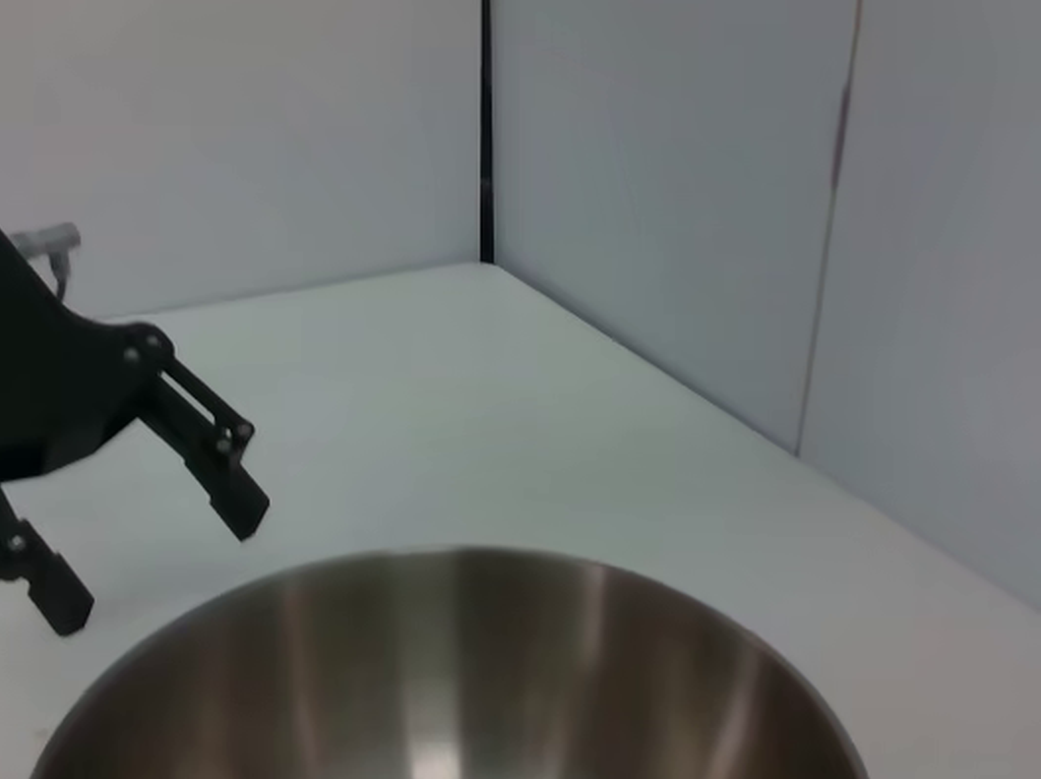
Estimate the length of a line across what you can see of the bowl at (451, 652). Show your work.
Physical span ≈ 22.5 cm
Edges: (48, 746), (851, 746)
Span in the image = 851 - 48 = 803 px
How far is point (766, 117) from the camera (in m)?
0.618
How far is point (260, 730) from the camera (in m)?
0.415
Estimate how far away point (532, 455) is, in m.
0.667
